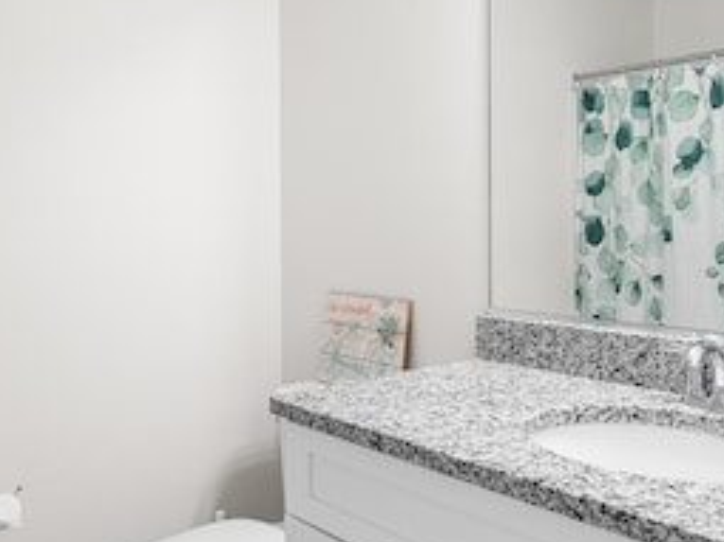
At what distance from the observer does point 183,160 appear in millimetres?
2274

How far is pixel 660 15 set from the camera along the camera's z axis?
4.46 ft

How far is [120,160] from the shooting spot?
2.17 m

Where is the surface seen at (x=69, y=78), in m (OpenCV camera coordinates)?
(-0.75, -0.51, 2.08)

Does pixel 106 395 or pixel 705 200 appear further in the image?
pixel 106 395

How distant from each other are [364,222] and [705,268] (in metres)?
1.00

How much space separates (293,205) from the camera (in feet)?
7.86

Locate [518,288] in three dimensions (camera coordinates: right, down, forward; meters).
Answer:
(0.36, 0.03, 1.69)

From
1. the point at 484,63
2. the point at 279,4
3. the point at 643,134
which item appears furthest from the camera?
the point at 279,4

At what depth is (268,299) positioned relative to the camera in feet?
8.07

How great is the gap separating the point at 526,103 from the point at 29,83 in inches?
49.6

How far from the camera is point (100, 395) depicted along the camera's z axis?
7.18 feet

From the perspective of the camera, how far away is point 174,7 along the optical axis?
7.30ft

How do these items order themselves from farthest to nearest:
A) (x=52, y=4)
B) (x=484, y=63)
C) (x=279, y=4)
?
1. (x=279, y=4)
2. (x=52, y=4)
3. (x=484, y=63)

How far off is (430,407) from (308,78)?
4.34 feet

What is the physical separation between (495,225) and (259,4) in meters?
1.15

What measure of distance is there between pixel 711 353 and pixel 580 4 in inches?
30.4

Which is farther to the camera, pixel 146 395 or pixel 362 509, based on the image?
pixel 146 395

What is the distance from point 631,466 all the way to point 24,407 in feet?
5.04

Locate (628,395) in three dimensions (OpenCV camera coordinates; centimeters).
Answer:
(49, 22, 135)

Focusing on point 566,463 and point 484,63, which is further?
point 484,63

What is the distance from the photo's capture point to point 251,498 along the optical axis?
2.48 m

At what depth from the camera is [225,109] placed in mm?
2332
